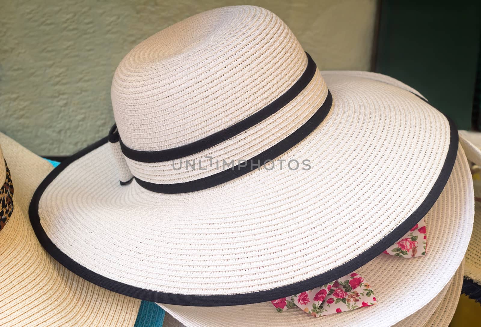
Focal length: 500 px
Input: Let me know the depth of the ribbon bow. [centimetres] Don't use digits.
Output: fifty centimetres
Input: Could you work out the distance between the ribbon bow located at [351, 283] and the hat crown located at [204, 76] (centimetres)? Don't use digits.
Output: twenty-five centimetres
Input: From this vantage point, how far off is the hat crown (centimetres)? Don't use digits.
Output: forty-five centimetres
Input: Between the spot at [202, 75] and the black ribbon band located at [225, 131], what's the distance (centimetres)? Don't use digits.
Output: five centimetres
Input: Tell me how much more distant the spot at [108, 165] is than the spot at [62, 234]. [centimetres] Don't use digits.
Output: fourteen centimetres
